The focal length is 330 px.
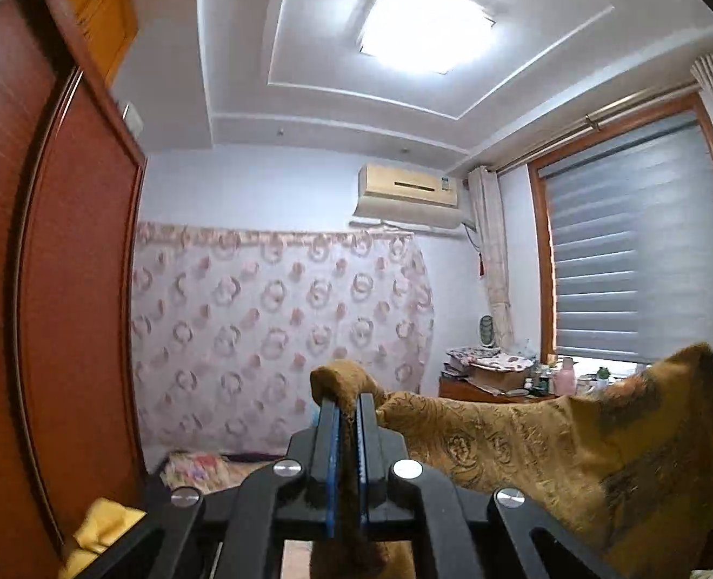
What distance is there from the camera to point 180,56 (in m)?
1.191

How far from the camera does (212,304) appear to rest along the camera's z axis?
6.754ft

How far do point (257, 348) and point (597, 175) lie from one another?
2.569m

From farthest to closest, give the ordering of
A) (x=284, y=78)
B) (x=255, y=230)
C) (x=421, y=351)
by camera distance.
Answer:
(x=421, y=351), (x=255, y=230), (x=284, y=78)

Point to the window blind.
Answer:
[639, 250]

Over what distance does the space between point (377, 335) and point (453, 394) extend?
746 mm

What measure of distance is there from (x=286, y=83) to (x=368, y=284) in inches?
58.89

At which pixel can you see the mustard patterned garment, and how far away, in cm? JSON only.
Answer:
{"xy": [542, 445], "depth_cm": 14.2}

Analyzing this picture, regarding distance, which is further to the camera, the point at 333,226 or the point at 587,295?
the point at 333,226

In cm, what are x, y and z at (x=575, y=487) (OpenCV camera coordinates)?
(12.3, 10.6, 12.9)

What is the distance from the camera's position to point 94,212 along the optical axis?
77.0cm

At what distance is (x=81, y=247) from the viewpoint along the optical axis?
0.702 m

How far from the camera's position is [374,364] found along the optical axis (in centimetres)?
238.2

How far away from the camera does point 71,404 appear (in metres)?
0.594

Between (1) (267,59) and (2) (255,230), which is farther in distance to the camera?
(2) (255,230)

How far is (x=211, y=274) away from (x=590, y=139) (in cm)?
271.6

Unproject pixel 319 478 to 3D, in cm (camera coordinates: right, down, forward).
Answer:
(-0.9, 4.7, 7.2)

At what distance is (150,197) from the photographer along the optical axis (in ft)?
6.504

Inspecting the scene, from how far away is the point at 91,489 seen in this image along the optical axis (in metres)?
0.582
